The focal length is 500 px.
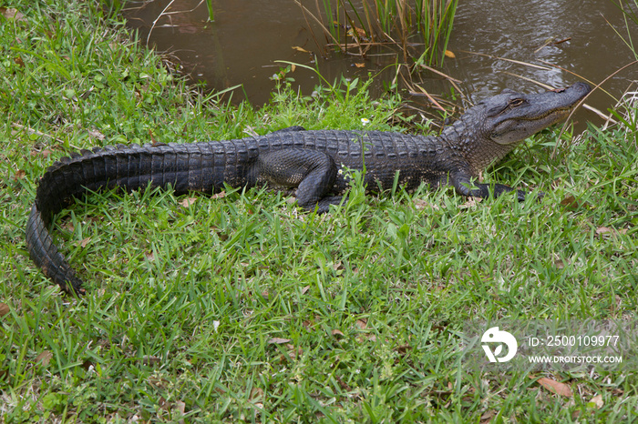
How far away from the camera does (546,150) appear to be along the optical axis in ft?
14.7

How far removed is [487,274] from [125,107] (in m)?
3.70

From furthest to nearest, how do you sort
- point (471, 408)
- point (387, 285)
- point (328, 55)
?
point (328, 55), point (387, 285), point (471, 408)

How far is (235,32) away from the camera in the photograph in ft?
22.6

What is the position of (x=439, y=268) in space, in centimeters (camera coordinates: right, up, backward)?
(76, -36, -316)

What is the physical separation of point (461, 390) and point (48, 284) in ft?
8.16

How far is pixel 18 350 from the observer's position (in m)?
2.65

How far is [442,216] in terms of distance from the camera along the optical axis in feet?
12.1

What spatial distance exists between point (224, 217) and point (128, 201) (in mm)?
774

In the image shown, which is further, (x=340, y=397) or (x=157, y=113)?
(x=157, y=113)

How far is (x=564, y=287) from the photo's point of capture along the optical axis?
3.03 meters

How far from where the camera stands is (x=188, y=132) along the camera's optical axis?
4676 millimetres

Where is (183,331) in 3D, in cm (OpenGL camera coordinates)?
(-76, -67, -282)

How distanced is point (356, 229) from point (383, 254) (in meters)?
0.33

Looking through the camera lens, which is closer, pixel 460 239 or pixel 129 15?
pixel 460 239

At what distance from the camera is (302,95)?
5781 millimetres

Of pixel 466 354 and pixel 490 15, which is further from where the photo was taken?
pixel 490 15

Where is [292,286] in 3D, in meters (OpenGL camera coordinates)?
(-0.17, -0.46, -3.10)

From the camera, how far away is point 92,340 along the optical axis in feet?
8.98

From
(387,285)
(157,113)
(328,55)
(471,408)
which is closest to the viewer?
(471,408)

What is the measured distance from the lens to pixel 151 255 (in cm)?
340

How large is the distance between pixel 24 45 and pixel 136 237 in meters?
3.40

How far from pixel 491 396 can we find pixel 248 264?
5.38ft
